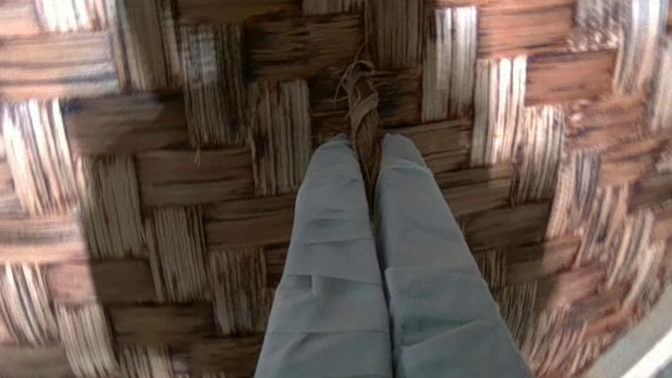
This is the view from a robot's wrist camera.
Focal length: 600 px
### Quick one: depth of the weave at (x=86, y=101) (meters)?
Looks like 0.139 meters.

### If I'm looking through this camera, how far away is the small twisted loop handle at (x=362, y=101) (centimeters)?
14.5 centimeters or so.

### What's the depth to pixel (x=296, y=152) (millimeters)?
Roughly 153 millimeters.

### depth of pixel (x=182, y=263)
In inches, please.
About 6.1 inches from the camera.

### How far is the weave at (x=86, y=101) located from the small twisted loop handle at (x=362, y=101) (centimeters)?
Close to 6.6 centimeters.

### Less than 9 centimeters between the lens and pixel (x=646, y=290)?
nope

